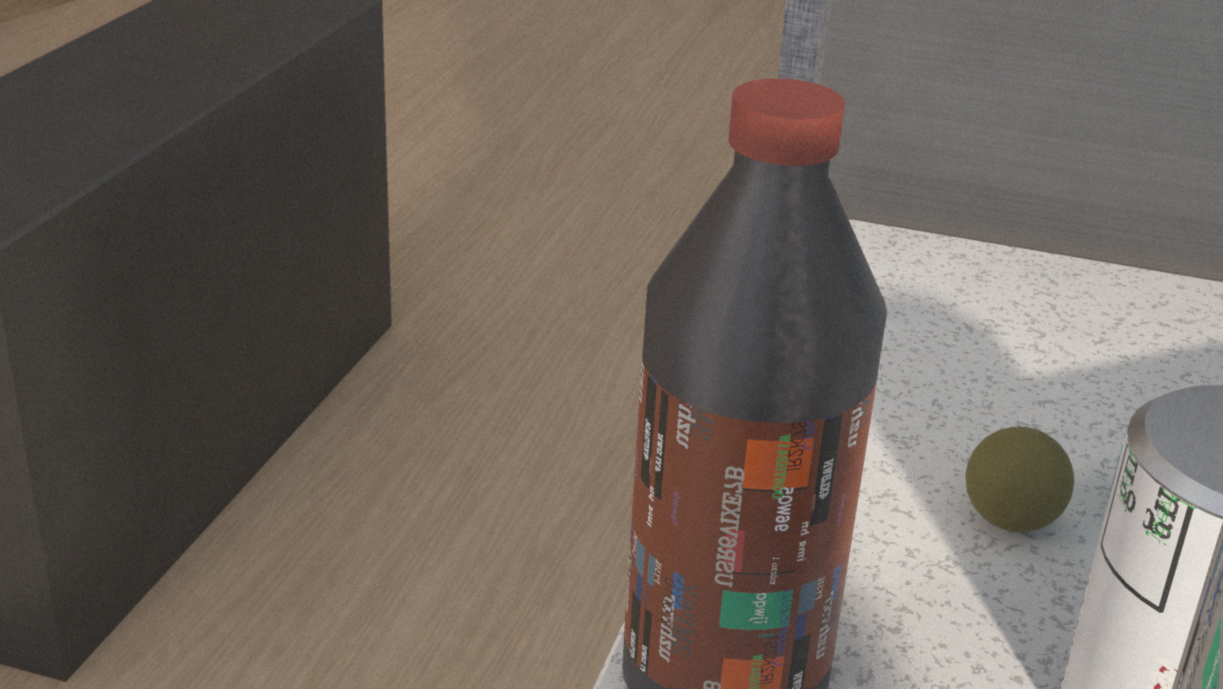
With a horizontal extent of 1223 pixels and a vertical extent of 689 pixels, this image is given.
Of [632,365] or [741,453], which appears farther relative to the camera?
[632,365]

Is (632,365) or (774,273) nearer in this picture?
(774,273)

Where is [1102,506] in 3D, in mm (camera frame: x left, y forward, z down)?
(-192, 596, 64)

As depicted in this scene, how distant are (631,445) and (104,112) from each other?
0.761m

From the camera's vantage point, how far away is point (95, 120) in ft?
5.050

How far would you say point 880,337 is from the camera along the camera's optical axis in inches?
16.69

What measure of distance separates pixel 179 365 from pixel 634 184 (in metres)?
1.185

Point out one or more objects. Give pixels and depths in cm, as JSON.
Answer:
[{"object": "bottle", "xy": [753, 414], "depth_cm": 41.5}]

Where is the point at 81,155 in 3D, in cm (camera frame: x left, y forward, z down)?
(51.0, 146.3, -18.2)

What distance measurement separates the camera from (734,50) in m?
3.293

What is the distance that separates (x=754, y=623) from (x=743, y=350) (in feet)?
0.305

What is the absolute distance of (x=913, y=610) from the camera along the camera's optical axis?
0.536 m

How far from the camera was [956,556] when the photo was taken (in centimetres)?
56.4

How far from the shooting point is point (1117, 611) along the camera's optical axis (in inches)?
17.70

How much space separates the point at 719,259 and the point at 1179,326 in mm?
401

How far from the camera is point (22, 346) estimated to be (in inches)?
53.02

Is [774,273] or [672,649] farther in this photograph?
[672,649]

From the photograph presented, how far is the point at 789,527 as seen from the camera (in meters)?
0.435
